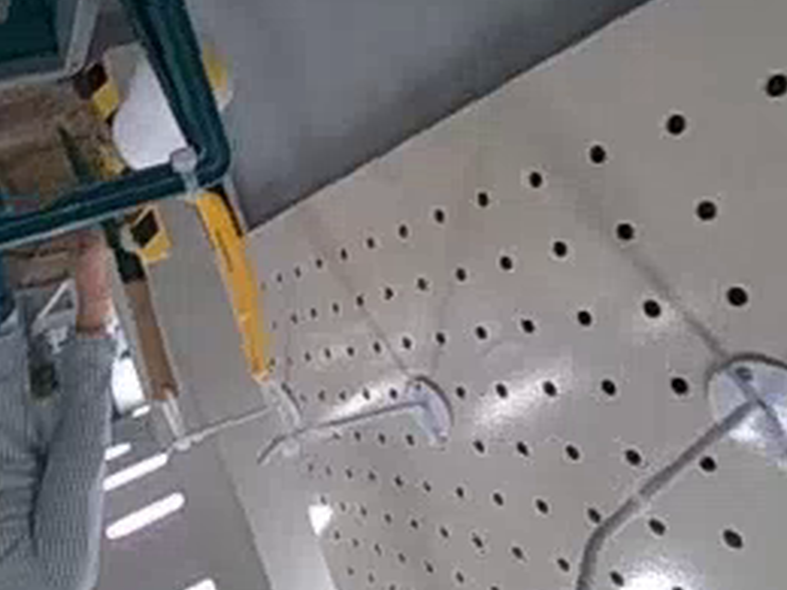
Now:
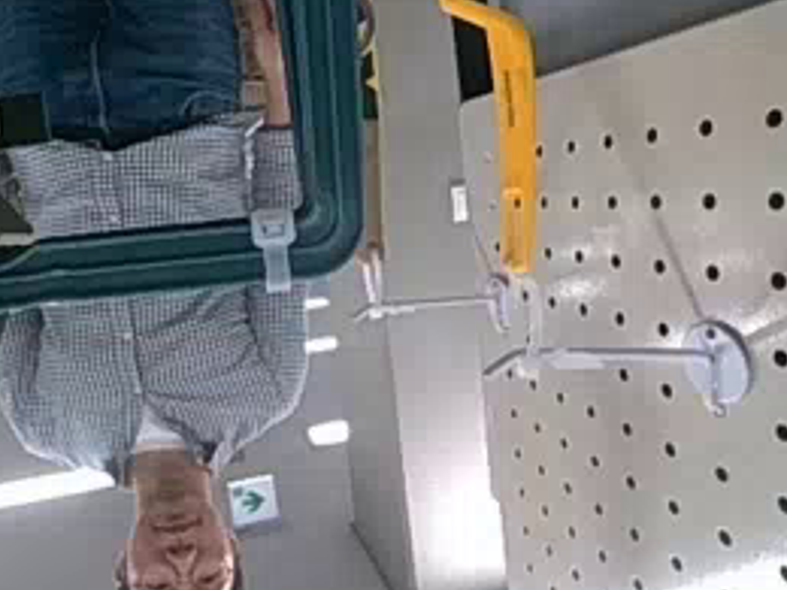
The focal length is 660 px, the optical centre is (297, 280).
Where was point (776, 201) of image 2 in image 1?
[422, 284]
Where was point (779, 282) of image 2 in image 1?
[441, 339]
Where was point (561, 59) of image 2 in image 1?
[280, 205]
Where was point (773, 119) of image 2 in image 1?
[403, 231]
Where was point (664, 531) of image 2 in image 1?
[444, 554]
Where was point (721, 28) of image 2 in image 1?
[359, 176]
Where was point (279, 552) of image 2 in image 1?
out of view
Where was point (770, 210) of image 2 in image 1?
[420, 291]
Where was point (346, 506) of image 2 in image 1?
out of view
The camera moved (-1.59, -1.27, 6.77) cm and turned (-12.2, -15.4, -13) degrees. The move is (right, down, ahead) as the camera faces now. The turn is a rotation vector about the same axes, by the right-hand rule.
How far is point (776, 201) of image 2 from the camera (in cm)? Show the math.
Match in image 1: (422, 284)
Lens distortion: small
With the camera's turn undone = (422, 284) rotated by (12.2, 15.4, 13) degrees = (636, 189)
Shift in x = 636 - 776 = -140 px
Pixels from centre = 636 - 297 = 339 px
Depth = (focal length * move right - pixels from centre * move ahead) / shift = (660 * (-1.59) - 339 * 6.77) / (-140) = (-1049.4 - 2295.03) / (-140) = -3344.43 / (-140) = 23.9 cm
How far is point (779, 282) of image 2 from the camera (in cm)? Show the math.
Match in image 1: (441, 339)
Lens distortion: small
With the camera's turn undone = (441, 339) rotated by (12.2, 15.4, 13) degrees = (639, 253)
Shift in x = 639 - 779 = -140 px
Pixels from centre = 639 - 297 = 342 px
Depth = (focal length * move right - pixels from centre * move ahead) / shift = (660 * (-1.59) - 342 * 6.77) / (-140) = (-1049.4 - 2315.34) / (-140) = -3364.74 / (-140) = 24.0 cm
